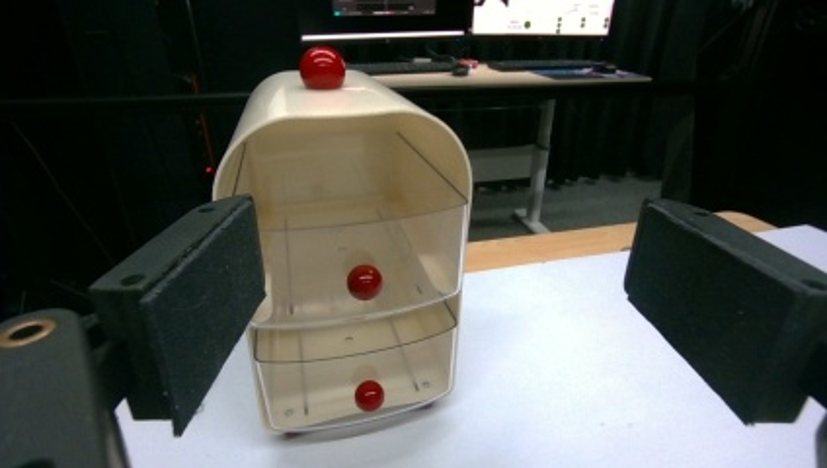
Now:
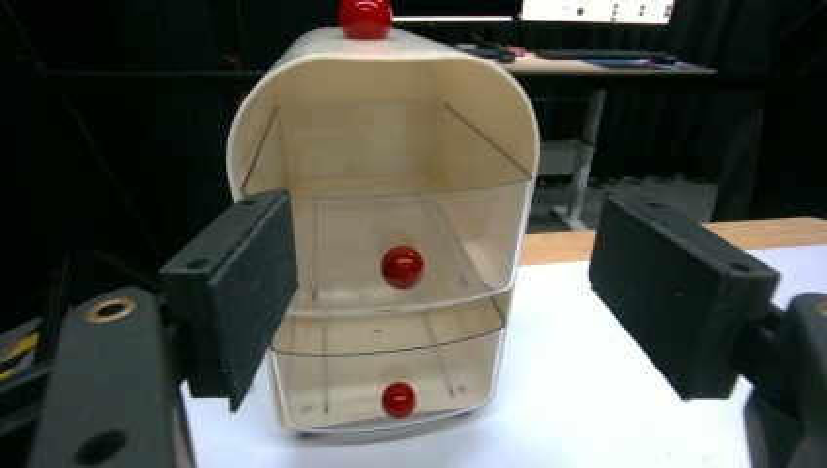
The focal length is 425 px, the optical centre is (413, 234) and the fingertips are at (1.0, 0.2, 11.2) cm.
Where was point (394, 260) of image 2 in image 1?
[358, 276]
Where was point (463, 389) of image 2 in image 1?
[426, 383]
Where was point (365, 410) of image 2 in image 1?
[341, 409]
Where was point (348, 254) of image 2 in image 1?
[318, 271]
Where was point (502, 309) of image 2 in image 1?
[453, 310]
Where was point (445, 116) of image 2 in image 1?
[399, 145]
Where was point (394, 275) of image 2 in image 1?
[358, 289]
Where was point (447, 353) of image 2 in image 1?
[410, 352]
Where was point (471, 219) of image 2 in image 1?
[424, 235]
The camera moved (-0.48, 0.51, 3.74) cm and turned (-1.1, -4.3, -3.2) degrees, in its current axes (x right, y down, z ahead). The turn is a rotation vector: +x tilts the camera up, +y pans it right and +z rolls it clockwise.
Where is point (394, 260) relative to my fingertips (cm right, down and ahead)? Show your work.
In image 1: (358, 276)
Lens distortion: small
Without the rotation = (358, 276) rotated by (1.1, 4.3, 3.2) degrees = (388, 265)
Disparity in x = 388 - 394 = -6 px, too small to triangulate
Depth by eye: about 16.6 cm
Right of the camera = (x - centre x) * depth / focal length = (394 - 413) * 16.6 / 425 = -0.7 cm
Down from the camera = (y - centre y) * depth / focal length = (260 - 234) * 16.6 / 425 = 1.0 cm
Offset = (right, down, depth) - fingertips = (-0.7, 1.0, 16.6) - (1.0, 0.2, 11.2) = (-1.7, 0.8, 5.4) cm
Would closing now pinch that exact spot? no
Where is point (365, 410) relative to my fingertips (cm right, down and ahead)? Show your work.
In image 1: (341, 409)
Lens distortion: small
Without the rotation = (341, 409) rotated by (1.1, 4.3, 3.2) degrees = (365, 394)
Disparity in y = 394 - 410 = -16 px
Pixels from centre = 394 - 234 = 160 px
Depth = (focal length * move down - pixels from centre * move ahead) / disparity = (425 * 0.51 - 160 * 3.74) / (-16) = (216.75 - 598.4) / (-16) = -381.65 / (-16) = 23.9 cm
Right of the camera = (x - centre x) * depth / focal length = (365 - 413) * 23.9 / 425 = -2.7 cm
Down from the camera = (y - centre y) * depth / focal length = (410 - 234) * 23.9 / 425 = 9.9 cm
Offset = (right, down, depth) - fingertips = (-2.7, 9.9, 23.9) - (1.0, 0.2, 11.2) = (-3.7, 9.7, 12.7) cm
Would closing now pinch that exact spot? no
